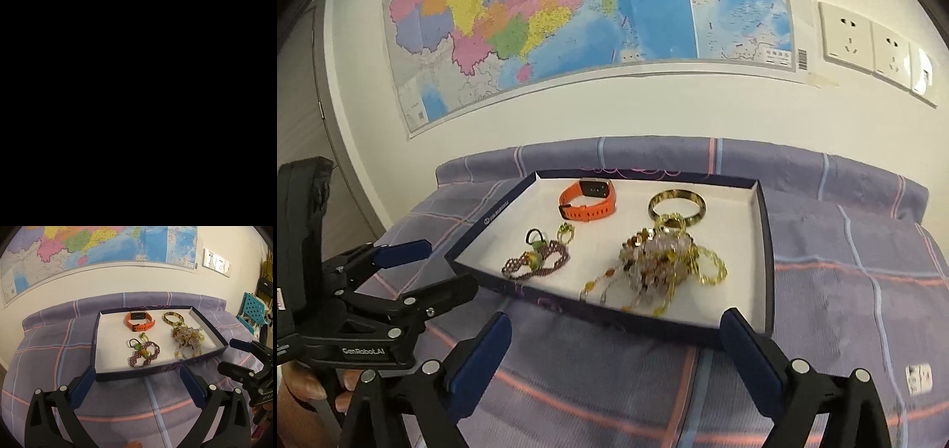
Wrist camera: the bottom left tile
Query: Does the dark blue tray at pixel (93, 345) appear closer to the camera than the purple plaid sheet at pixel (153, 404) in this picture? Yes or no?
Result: no
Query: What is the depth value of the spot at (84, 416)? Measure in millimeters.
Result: 110 mm
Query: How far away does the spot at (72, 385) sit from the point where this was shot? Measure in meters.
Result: 0.066 m
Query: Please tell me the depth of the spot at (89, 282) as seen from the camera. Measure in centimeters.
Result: 28.8 cm
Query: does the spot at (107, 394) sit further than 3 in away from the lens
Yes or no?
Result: yes
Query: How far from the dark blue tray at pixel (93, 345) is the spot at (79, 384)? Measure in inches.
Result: 4.7 in
